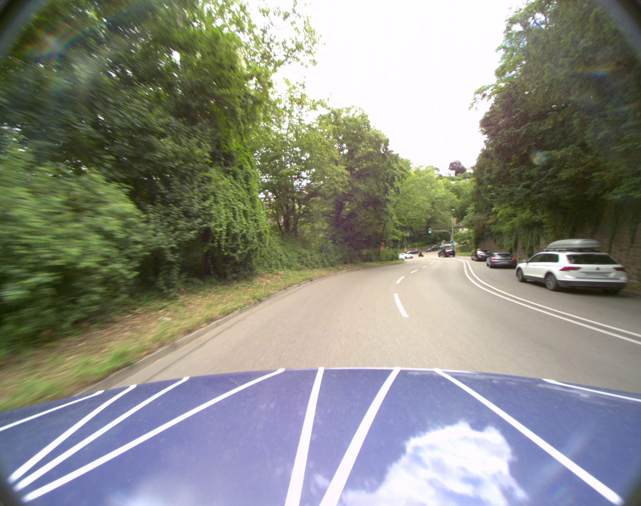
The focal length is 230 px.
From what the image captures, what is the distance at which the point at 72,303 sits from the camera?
336 centimetres

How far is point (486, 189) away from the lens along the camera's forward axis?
128 ft

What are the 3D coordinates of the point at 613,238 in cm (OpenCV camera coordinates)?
(1337, -80, 1030)

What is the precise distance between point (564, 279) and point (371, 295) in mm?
7127

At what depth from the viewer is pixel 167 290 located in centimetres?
551

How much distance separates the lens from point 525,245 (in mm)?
23967

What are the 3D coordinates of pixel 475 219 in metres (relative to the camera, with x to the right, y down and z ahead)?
(26.03, -6.07, 38.19)

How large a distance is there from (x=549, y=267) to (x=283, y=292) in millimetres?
10845

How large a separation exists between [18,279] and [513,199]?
17552 mm

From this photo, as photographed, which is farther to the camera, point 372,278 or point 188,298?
point 372,278

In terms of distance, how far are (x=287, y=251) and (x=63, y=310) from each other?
459 inches

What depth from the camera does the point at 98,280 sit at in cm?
352

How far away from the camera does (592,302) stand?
24.9 feet

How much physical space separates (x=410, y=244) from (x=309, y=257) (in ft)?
224

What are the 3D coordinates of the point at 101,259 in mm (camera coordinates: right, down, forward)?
(-3509, 59, 3585)

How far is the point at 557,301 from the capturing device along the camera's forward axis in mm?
7629

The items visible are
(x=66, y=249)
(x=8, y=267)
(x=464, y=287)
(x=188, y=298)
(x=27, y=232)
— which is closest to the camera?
(x=8, y=267)

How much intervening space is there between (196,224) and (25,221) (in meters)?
2.80

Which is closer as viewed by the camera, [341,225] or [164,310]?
[164,310]

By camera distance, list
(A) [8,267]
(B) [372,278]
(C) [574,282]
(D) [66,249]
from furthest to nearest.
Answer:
(B) [372,278] → (C) [574,282] → (D) [66,249] → (A) [8,267]

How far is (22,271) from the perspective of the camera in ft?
8.73

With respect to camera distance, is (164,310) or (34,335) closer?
(34,335)

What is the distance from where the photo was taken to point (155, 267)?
5773mm
